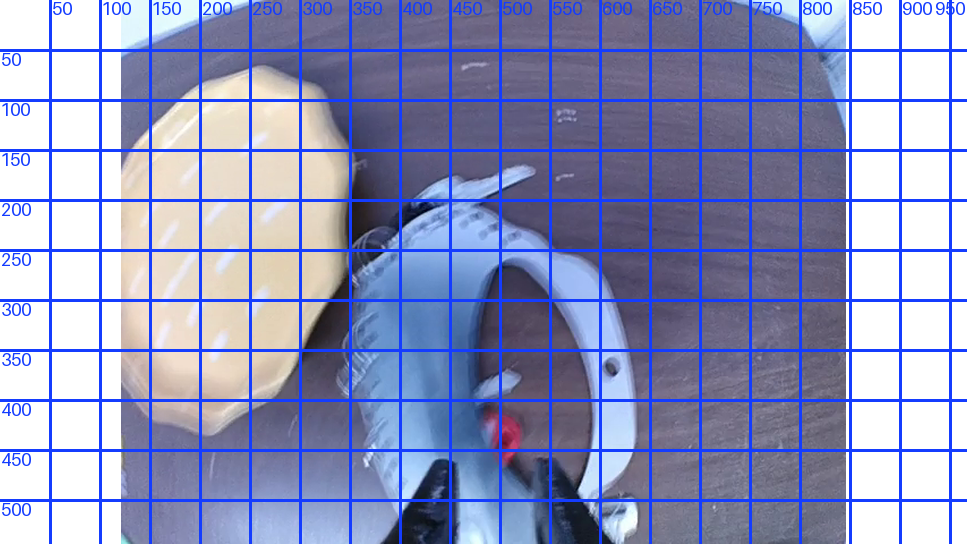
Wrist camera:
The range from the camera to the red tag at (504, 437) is 6 inches.
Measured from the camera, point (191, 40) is 9 inches away.
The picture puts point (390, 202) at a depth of 7 inches.
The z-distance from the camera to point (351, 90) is 8 inches.
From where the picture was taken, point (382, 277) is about 7 inches away.
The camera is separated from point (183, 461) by 7 inches.
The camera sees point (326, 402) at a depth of 7 inches.
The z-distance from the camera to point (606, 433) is 6 inches.
